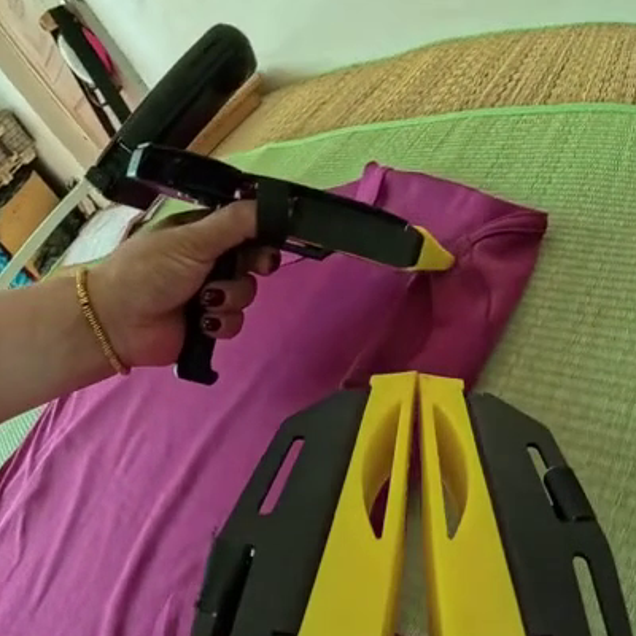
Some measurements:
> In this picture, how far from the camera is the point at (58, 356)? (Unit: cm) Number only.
21.1
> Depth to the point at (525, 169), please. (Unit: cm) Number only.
30.2
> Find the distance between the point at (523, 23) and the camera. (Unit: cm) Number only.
49.2
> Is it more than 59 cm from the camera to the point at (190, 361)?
No
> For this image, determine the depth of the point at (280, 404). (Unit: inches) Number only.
10.5
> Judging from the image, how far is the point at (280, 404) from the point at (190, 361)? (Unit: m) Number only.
0.061
